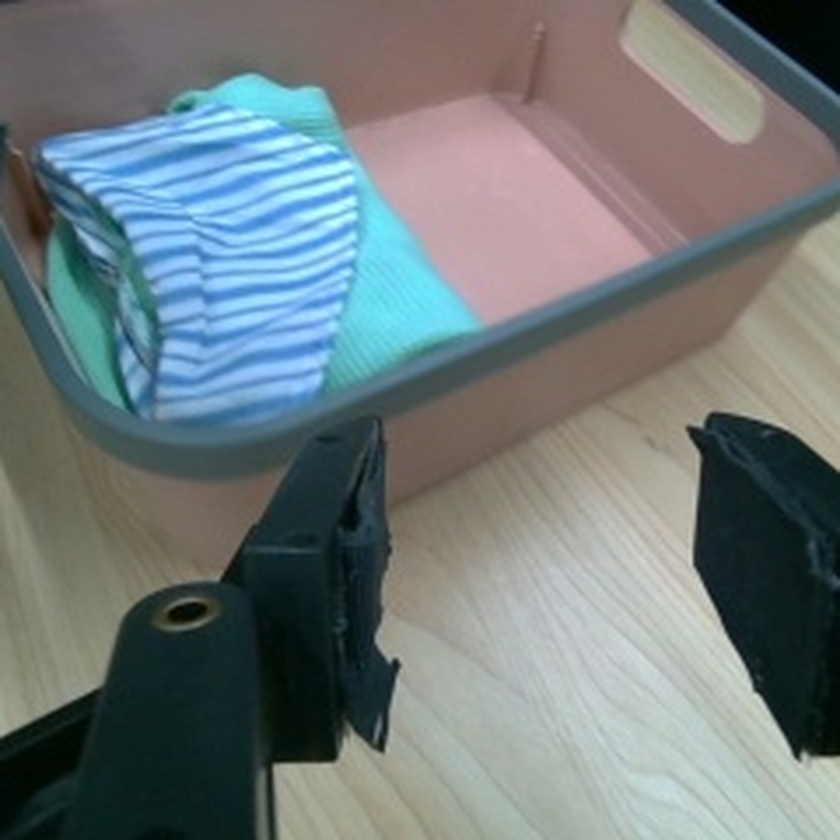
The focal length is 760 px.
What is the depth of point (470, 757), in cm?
21.4
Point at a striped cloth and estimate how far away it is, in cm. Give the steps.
Location: (204, 201)
Opposite edges: (115, 287), (355, 239)
Size in pixels = sqrt((355 - 115)**2 + (287 - 239)**2) = 245 px
Real size ~ 8.2 cm
Depth = focal length * real size / size in pixels = 760 * 8.2 / 245 = 25.4 cm
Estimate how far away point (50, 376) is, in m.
0.162
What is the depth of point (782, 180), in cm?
29.4
